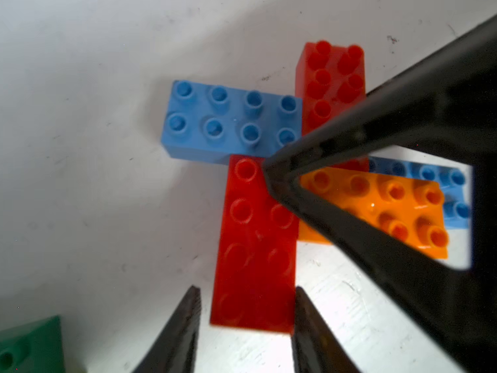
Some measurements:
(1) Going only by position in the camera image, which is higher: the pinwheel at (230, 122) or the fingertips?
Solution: the pinwheel at (230, 122)
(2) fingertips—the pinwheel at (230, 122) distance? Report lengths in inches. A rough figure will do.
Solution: 3 in
